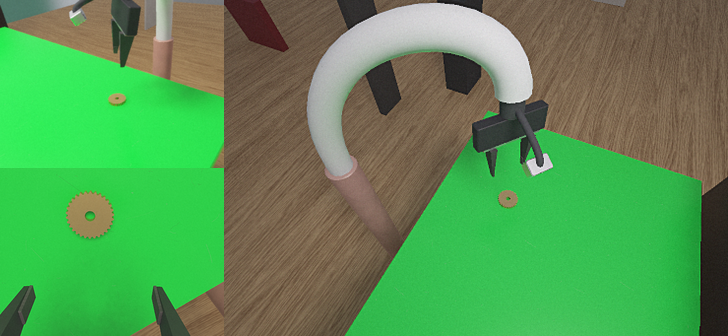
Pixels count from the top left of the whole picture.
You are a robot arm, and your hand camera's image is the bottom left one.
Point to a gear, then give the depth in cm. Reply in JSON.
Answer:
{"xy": [93, 206], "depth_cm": 23.3}

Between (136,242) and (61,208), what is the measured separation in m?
0.097

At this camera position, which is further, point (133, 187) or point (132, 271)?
point (132, 271)

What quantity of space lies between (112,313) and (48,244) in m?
0.134

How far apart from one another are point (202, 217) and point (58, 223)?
170 millimetres

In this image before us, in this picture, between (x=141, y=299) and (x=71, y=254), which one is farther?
(x=141, y=299)

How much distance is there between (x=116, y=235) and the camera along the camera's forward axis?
25.9 cm

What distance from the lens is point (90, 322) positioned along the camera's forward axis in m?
0.314

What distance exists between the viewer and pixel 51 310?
0.990ft

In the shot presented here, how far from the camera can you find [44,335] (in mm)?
321

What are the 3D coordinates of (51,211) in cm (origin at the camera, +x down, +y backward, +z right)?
(-4.5, -24.2, -6.8)

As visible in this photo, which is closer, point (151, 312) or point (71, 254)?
point (71, 254)

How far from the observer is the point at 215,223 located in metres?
0.260

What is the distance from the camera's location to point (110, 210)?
23.6 centimetres

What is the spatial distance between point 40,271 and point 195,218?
20.2cm

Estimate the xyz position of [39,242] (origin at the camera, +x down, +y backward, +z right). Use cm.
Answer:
(-1.2, -25.7, -8.6)

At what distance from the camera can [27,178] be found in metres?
0.226

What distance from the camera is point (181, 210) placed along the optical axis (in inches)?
9.85
